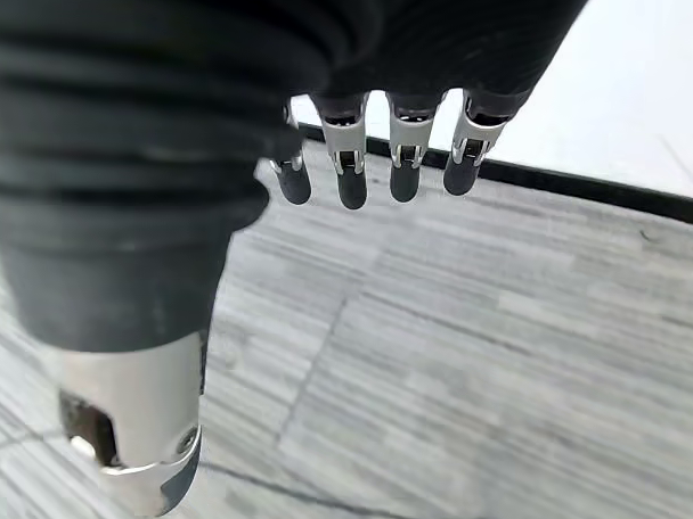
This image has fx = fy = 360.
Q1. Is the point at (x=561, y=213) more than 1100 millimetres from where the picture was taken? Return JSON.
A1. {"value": false}

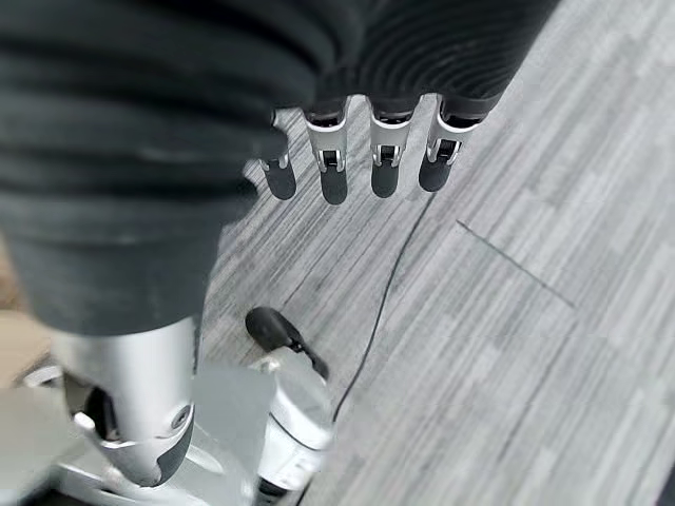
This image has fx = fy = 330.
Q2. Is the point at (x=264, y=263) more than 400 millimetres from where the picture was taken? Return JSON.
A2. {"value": true}

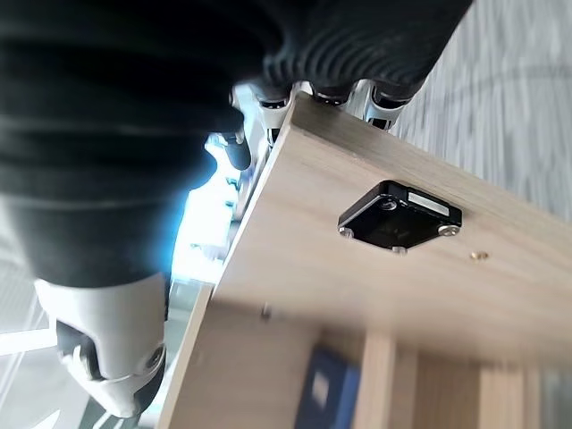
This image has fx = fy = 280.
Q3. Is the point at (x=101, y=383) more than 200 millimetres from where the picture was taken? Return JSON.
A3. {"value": false}

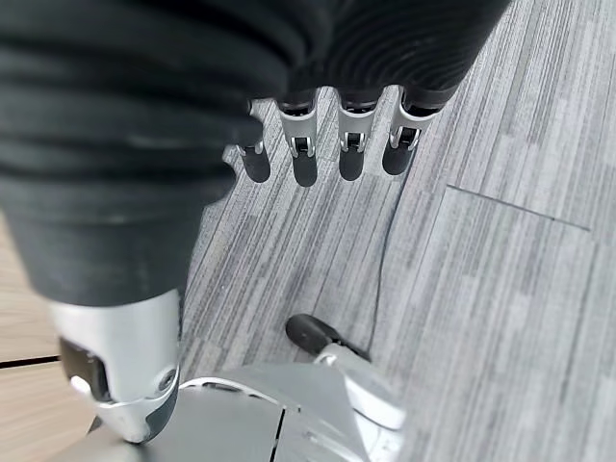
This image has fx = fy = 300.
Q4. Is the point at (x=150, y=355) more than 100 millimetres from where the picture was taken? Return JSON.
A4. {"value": false}

